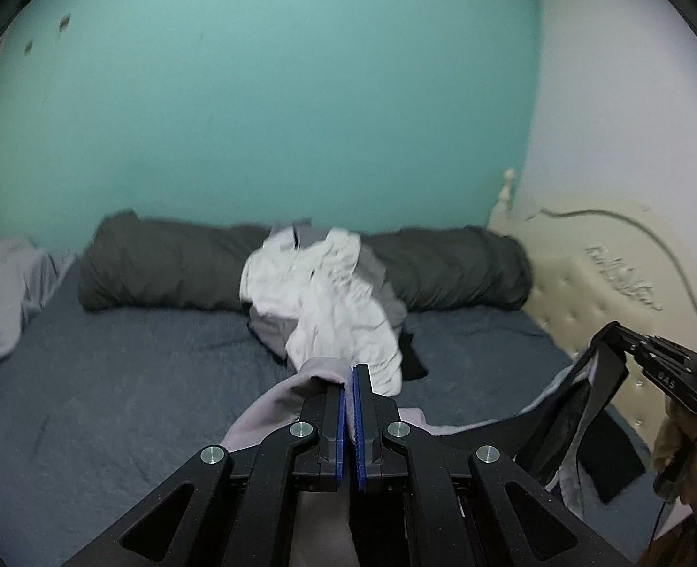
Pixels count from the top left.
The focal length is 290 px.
The straight-line distance between the rolled dark grey duvet at pixel (168, 270) and the blue-grey sheet at pixel (112, 387) is 39.8 cm.
When the rolled dark grey duvet at pixel (168, 270) and the blue-grey sheet at pixel (112, 387) are compared by distance to the camera, the closer is the blue-grey sheet.
The image puts pixel (304, 319) at a depth of 70.5 cm.
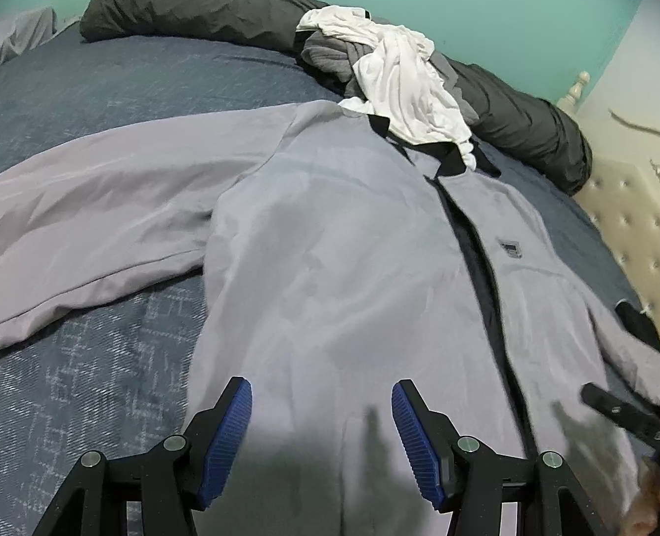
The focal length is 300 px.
The straight-line distance between the grey garment at pixel (327, 57) and the blue bedspread at pixel (87, 386) is 67.5 cm.
When the blue bedspread at pixel (87, 386) and the grey garment at pixel (327, 57) are compared by distance to the camera, the closer is the blue bedspread.
The image puts pixel (349, 467) at a depth of 12.2 cm.
